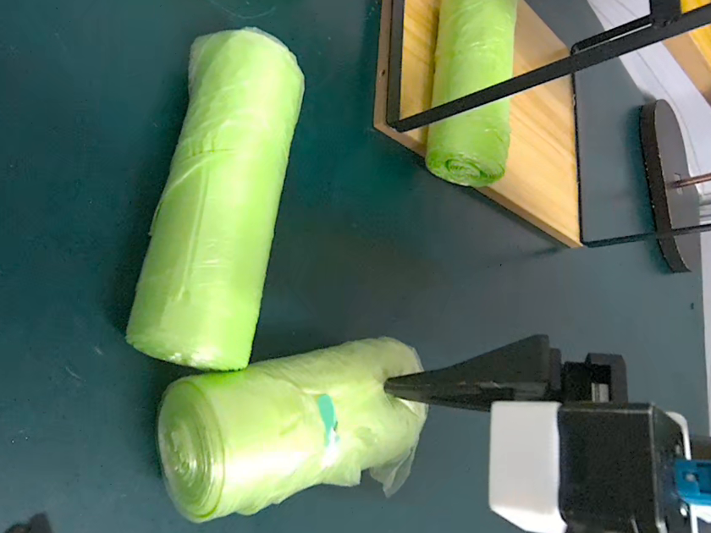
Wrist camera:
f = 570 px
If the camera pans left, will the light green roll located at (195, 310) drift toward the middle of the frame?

yes

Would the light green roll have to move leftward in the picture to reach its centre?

no

